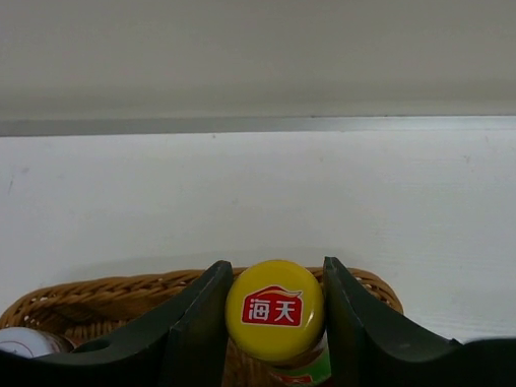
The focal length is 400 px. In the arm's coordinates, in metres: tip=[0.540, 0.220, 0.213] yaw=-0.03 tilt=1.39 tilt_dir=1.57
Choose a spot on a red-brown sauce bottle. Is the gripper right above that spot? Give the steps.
Red-brown sauce bottle: pixel (274, 316)
Going straight down, the gripper lands at: (321, 357)
Offset right in the image: about 0.004 m
Offset up in the image: about -0.025 m (as if seen from straight overhead; perspective puts the point's pixel above the landing spot)
Image right, in the arm's axes = (cos(yaw), sin(yaw)) = (cos(-0.03), sin(-0.03)) = (1.000, -0.030)
Image up, in the arm's axes = (-sin(yaw), cos(yaw)) = (0.030, 1.000)
Move = offset right * image right + offset up * image up = 0.004 * (1.000, -0.030) + (-0.025) * (0.030, 1.000) = (0.003, -0.025) m
New position = tip + move = (0.540, 0.220) + (0.003, -0.025) = (0.543, 0.195) m
Distance to move = sqrt(0.003^2 + (-0.025)^2) = 0.025 m
Lined up (within 0.02 m)? 0.025 >= 0.02, so no
